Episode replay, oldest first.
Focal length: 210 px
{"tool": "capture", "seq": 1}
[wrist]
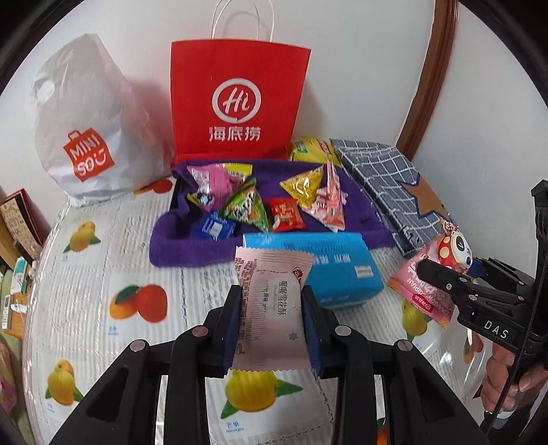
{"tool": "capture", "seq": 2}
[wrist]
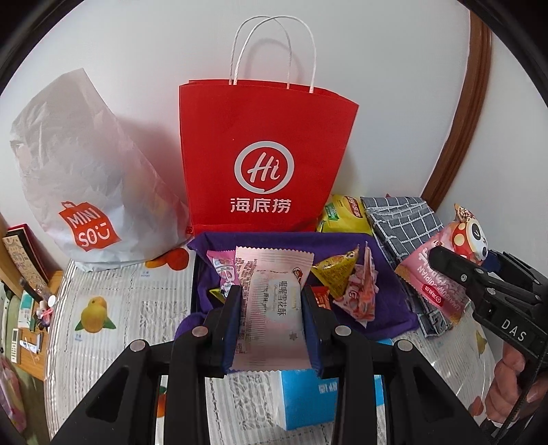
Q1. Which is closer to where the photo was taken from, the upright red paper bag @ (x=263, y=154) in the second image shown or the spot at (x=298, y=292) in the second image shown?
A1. It looks like the spot at (x=298, y=292) in the second image shown is nearer.

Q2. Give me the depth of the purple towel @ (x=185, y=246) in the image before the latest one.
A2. Around 0.235 m.

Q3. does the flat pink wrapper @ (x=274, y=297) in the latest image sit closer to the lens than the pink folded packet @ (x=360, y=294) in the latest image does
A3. Yes

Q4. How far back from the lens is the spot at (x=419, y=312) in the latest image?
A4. 0.293 m.

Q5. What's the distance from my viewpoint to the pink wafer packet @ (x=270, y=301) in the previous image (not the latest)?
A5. Depth: 0.107 m.

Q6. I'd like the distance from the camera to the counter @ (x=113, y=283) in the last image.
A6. Close to 0.274 m.

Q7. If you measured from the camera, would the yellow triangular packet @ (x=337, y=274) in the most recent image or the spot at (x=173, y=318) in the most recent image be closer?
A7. The spot at (x=173, y=318) in the most recent image is the nearer one.

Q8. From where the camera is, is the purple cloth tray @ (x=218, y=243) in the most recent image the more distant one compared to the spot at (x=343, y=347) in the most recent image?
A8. Yes

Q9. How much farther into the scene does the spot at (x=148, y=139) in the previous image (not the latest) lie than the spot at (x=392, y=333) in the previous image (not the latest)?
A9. 0.074 m behind.

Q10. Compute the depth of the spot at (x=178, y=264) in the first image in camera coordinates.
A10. Estimated at 0.248 m.

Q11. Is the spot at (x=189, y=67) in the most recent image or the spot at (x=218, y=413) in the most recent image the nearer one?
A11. The spot at (x=218, y=413) in the most recent image is in front.

